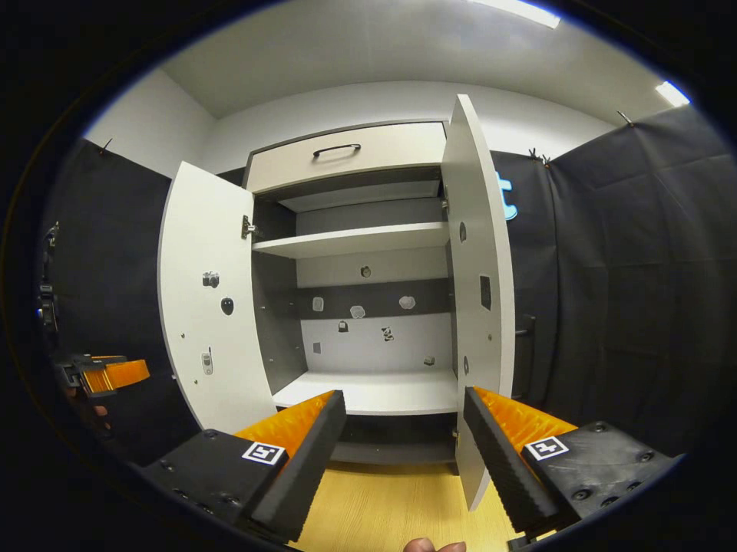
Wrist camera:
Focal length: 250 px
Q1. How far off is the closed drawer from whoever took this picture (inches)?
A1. About 19.2 inches

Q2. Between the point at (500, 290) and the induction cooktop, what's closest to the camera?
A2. I can't find the induction cooktop in this picture.

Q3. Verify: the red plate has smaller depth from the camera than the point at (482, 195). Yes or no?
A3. I can't find the red plate in this picture.

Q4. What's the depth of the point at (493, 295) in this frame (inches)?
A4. About 8.9 inches

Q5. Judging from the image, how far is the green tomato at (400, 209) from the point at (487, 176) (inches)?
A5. This photo doesn't show any green tomato.

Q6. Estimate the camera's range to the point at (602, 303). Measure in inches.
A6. About 24.8 inches

